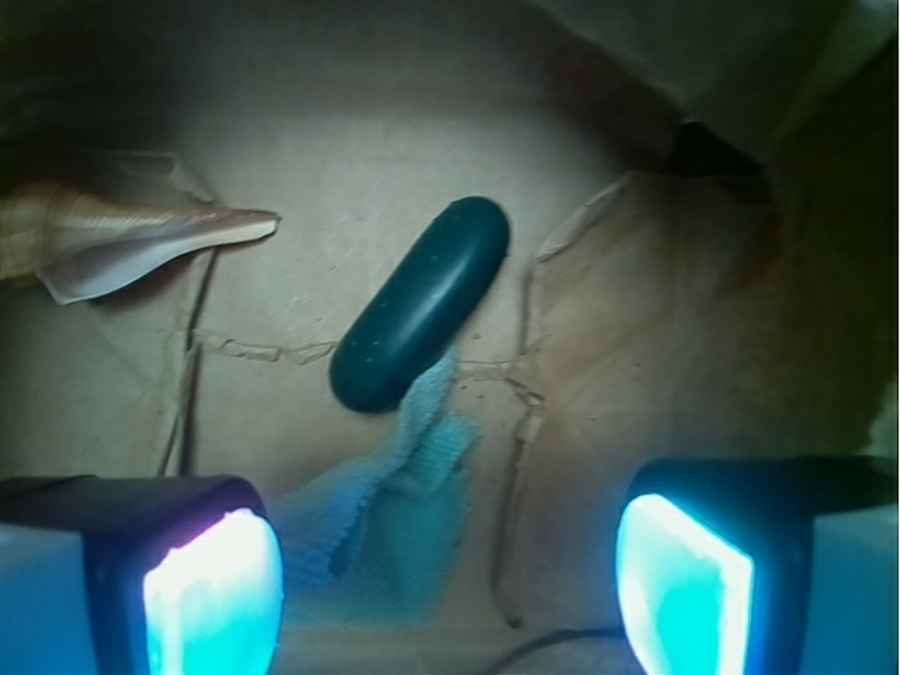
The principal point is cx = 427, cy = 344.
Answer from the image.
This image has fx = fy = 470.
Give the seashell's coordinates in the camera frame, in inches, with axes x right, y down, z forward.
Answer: (-3.3, -1.1, 4.9)
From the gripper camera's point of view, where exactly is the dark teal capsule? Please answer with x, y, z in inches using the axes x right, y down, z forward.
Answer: (-0.1, -0.5, 5.0)
